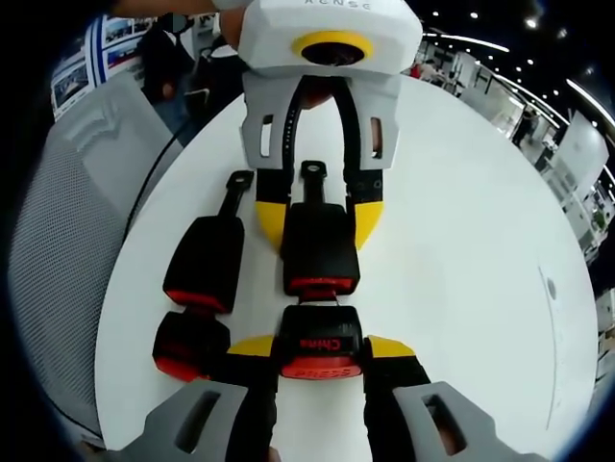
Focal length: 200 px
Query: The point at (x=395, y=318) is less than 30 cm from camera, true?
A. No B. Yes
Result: B
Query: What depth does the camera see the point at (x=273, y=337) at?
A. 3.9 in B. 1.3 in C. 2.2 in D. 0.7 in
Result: A
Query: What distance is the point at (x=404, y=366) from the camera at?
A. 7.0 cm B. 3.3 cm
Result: A
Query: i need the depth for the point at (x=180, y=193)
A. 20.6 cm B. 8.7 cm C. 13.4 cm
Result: A
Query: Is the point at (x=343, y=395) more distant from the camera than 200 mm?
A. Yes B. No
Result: B
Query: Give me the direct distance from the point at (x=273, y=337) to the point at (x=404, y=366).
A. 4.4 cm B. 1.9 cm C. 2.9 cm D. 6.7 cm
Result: D
